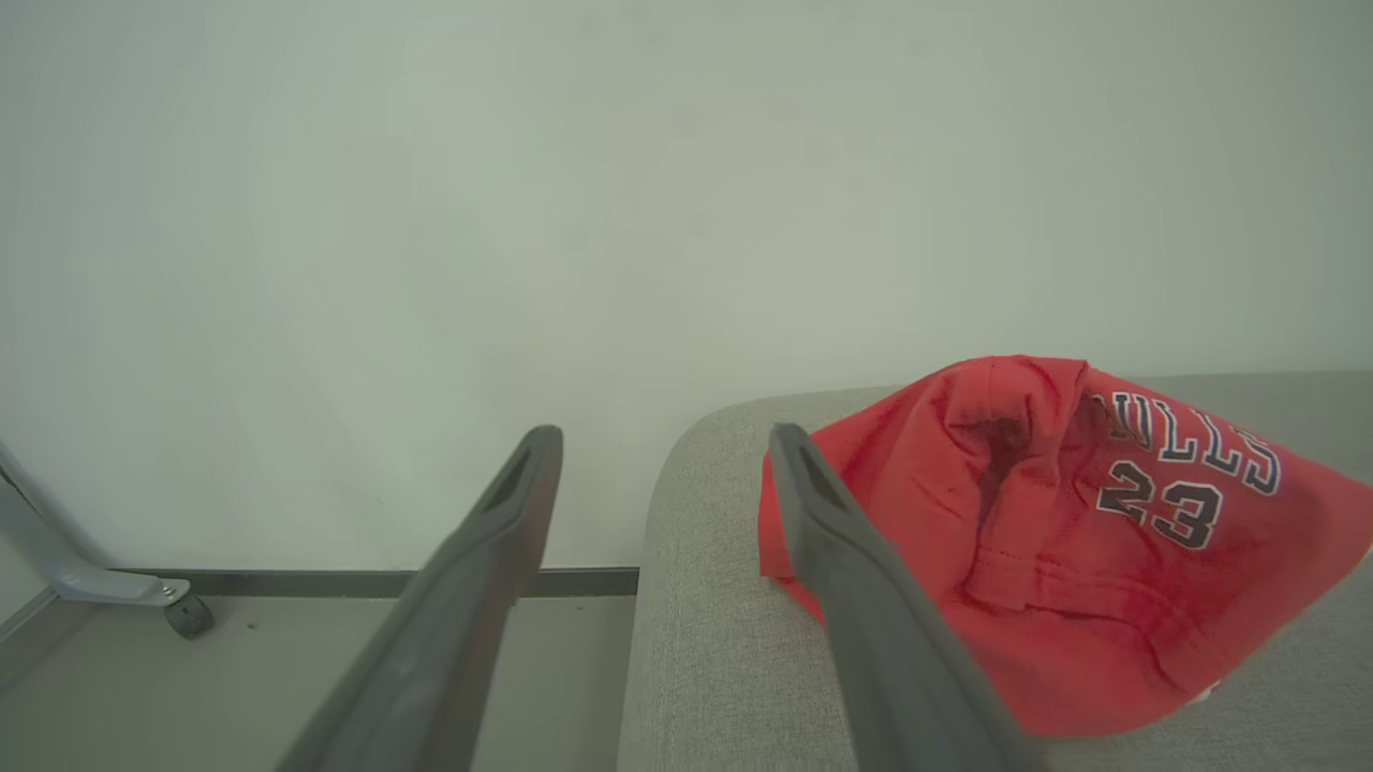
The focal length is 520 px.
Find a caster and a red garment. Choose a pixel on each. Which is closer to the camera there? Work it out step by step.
Caster: pixel (188, 614), depth ≈ 66.4 cm
Red garment: pixel (1118, 537), depth ≈ 19.9 cm
Comparison: 19.9 < 66.4
Closer to the camera: red garment
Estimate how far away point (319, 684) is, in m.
0.61
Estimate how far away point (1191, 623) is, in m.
0.18
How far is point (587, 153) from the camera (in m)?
0.42
